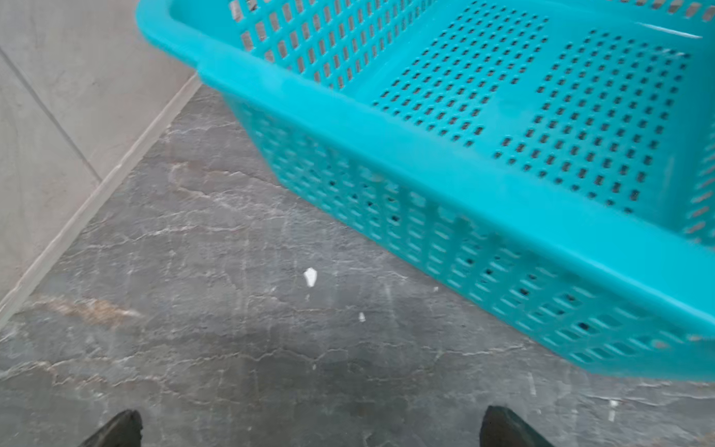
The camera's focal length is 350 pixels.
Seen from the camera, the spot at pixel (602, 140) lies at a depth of 9.5 inches.
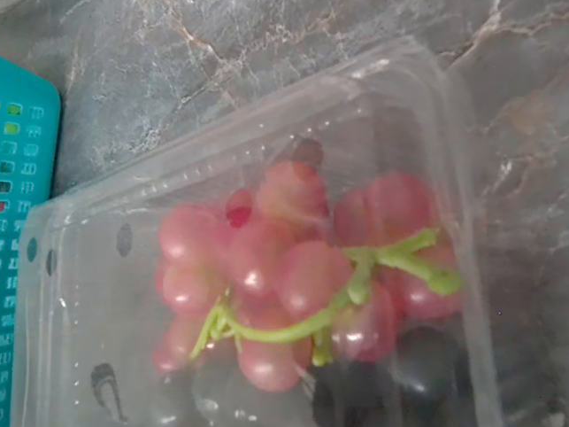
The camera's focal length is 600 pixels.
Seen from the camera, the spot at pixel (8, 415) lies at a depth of 14.6 inches.
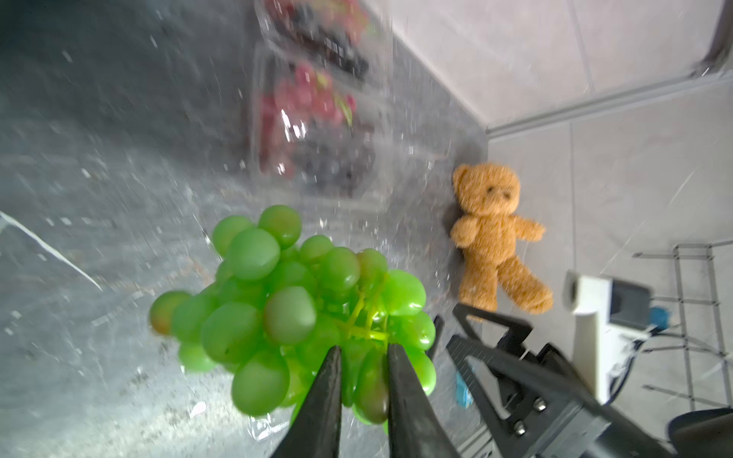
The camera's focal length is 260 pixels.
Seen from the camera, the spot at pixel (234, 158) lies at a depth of 10.2 inches.
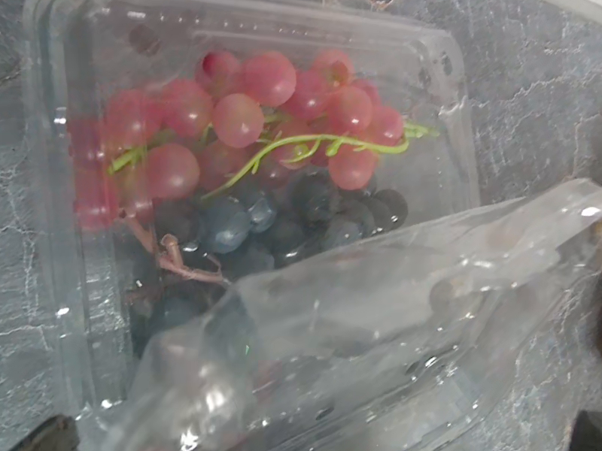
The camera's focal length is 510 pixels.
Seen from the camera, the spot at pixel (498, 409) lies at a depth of 13.6 inches.
